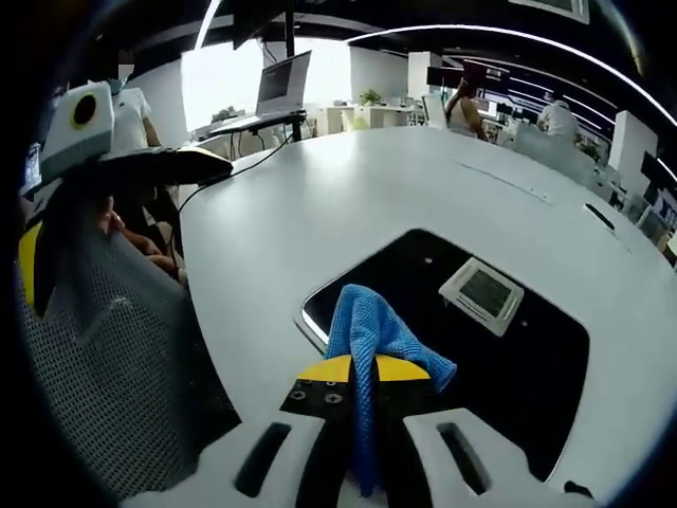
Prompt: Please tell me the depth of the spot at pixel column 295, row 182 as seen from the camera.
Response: It's 36.4 centimeters away.

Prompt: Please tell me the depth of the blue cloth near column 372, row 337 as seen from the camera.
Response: It's 10.9 centimeters away.

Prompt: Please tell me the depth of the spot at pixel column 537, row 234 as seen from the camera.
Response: It's 23.2 centimeters away.

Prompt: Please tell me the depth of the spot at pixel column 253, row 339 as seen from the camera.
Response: It's 14.2 centimeters away.

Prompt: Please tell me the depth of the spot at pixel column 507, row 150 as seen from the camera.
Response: It's 73.3 centimeters away.

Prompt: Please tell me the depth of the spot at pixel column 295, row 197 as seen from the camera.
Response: It's 31.4 centimeters away.

